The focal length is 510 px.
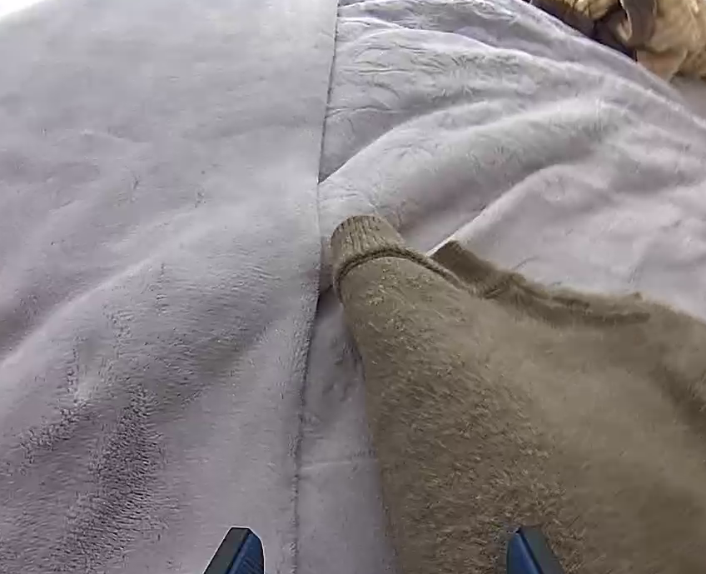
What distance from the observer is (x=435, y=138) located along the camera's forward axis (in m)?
0.320

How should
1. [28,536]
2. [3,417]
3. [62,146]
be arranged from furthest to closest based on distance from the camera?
[62,146] → [3,417] → [28,536]

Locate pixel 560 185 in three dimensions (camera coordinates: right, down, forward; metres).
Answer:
(0.137, -0.074, 0.326)

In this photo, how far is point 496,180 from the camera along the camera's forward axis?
31.0 centimetres

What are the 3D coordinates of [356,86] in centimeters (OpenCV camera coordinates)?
(0.1, -15.0, 36.1)

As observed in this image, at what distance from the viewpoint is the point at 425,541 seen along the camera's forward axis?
12.6 centimetres

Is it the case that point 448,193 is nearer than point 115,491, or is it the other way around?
point 115,491

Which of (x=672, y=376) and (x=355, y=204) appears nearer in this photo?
(x=672, y=376)

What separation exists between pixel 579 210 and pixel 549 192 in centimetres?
2.3

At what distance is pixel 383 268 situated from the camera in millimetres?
207

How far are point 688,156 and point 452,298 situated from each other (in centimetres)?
38.7

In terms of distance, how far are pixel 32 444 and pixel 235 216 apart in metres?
0.139

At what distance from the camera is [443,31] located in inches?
19.90

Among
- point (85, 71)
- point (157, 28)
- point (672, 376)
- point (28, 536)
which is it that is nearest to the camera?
point (28, 536)

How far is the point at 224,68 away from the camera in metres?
0.342

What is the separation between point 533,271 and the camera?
0.267m

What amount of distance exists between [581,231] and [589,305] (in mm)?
107

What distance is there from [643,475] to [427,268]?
11.6 cm

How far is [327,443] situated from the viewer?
0.177 m

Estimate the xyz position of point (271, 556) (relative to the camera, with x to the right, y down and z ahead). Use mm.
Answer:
(-26, 80, 138)

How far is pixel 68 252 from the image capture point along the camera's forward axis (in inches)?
8.13

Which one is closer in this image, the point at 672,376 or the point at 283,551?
the point at 283,551

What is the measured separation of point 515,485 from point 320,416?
3.14 inches
